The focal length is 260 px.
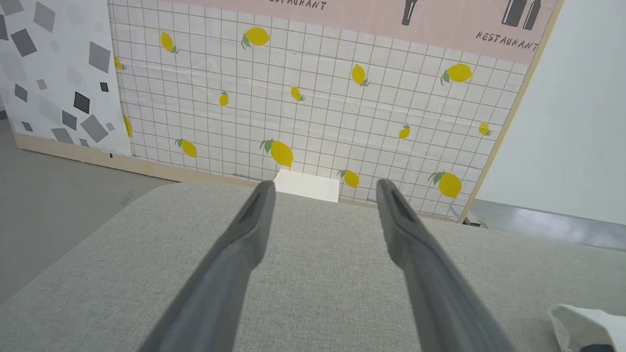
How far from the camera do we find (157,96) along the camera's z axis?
2.882ft

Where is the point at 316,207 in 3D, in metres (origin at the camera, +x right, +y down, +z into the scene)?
(0.006, 0.047, 0.401)

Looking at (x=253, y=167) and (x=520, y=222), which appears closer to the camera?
(x=253, y=167)

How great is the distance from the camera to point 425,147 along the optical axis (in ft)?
2.80

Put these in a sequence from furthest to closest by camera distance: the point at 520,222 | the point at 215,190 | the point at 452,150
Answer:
the point at 520,222, the point at 452,150, the point at 215,190

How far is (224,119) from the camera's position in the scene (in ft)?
2.92

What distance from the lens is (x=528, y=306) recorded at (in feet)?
0.90

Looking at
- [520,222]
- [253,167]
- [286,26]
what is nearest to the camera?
[286,26]

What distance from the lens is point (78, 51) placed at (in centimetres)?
82.6

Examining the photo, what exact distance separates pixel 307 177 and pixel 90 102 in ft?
2.72

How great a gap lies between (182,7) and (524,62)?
998 millimetres

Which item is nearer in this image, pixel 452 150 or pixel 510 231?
pixel 452 150

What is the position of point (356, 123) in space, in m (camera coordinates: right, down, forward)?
(0.141, -0.172, 0.844)

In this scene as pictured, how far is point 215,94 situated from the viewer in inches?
33.61

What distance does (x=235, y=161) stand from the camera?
965mm

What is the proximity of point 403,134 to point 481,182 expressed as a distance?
0.32 m

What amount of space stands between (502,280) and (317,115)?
0.67 metres

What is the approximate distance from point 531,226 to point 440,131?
2.387ft

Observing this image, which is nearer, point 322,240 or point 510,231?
point 322,240

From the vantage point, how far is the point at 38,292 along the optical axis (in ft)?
0.72

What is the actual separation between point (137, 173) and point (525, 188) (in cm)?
160.1

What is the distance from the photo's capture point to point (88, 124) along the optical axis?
0.96 metres

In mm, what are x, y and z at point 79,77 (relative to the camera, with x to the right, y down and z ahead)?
(-813, -344, 870)
